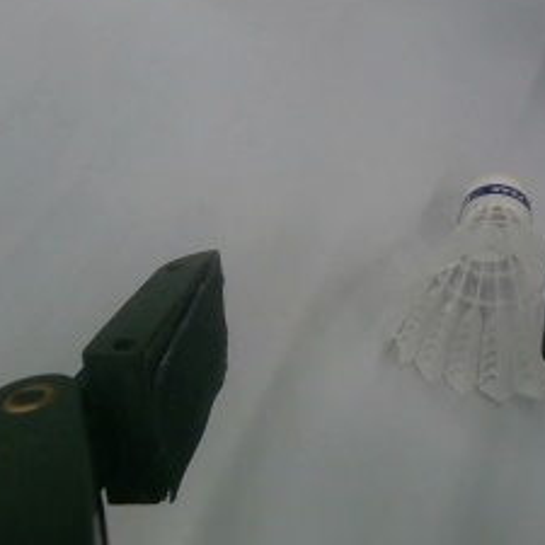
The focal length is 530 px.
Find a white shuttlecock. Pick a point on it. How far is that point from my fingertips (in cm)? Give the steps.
Where the fingertips would meet: pixel (379, 289), depth ≈ 11.4 cm
White shuttlecock: pixel (471, 328), depth ≈ 19.0 cm
Forward = object depth - fingertip depth = 19.0 - 11.4 = 7.6 cm
Right of the fingertips ≈ 4.0 cm
Down from the fingertips ≈ 1.9 cm
Total distance = sqrt(forward^2 + right^2 + down^2) = sqrt(7.6^2 + 4.0^2 + 1.9^2) = 8.8 cm
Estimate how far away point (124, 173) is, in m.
0.19
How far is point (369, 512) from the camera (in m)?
0.16
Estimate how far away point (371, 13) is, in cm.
25.9
